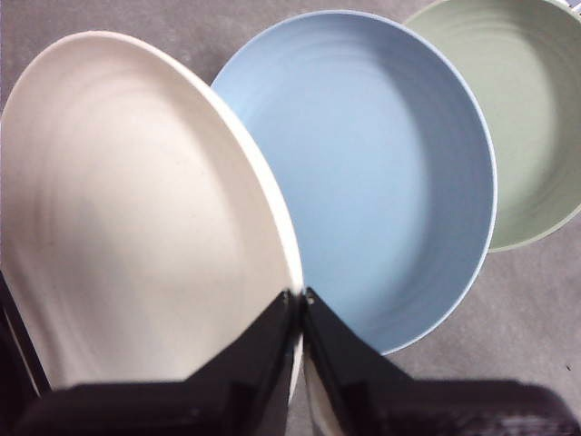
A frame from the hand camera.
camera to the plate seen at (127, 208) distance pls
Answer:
18.2cm
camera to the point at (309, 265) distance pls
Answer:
27.6cm
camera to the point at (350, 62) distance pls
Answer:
24.5cm
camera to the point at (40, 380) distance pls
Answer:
23.7cm
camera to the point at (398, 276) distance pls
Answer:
23.9cm
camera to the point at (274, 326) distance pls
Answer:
10.2cm
